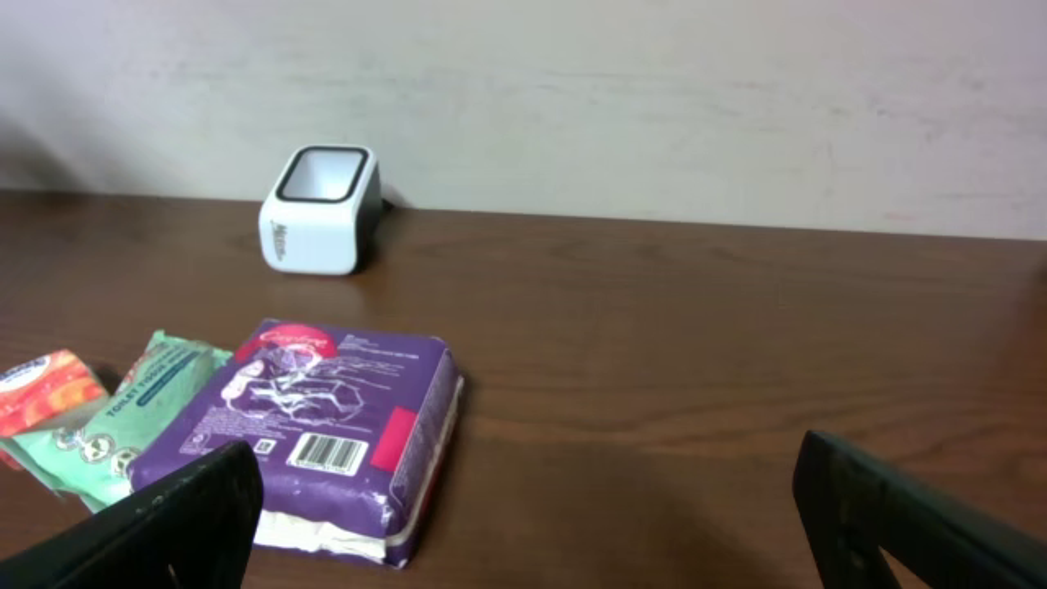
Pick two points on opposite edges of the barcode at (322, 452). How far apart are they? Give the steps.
Actual size ~ 3.0 cm
Edge pixels: (294, 447), (360, 459)
Size in the image = sqrt((360 - 294)**2 + (459 - 447)**2) = 67 px
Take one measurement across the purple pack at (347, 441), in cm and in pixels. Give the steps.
Actual size ~ 12.7 cm
Edge pixels: (179, 416), (441, 455)
Size in the image = sqrt((441 - 179)**2 + (455 - 416)**2) = 265 px
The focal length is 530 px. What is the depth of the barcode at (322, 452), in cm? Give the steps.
Distance = focal length * actual size / size in the image = 530 * 3.0 / 67 = 23.7 cm
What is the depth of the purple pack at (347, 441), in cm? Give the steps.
Distance = focal length * actual size / size in the image = 530 * 12.7 / 265 = 25.4 cm
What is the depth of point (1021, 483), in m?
0.291
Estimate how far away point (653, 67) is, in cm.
50.4
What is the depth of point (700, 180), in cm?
55.6
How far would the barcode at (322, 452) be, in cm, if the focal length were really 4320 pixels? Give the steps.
Distance = focal length * actual size / size in the image = 4320 * 3.0 / 67 = 193.4 cm
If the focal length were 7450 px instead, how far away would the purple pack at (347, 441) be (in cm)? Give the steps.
Distance = focal length * actual size / size in the image = 7450 * 12.7 / 265 = 357.0 cm
